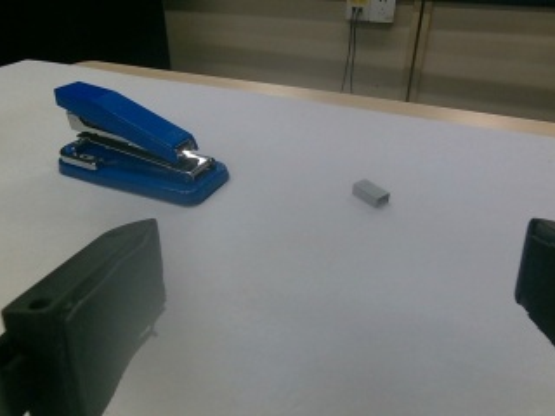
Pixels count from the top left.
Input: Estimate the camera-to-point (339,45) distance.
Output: About 54.9 inches
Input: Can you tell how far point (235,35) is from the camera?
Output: About 60.0 inches
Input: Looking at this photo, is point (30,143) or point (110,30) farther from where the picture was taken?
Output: Point (110,30)
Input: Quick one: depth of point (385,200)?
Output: About 10.0 inches
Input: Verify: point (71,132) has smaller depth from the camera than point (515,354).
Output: Nope
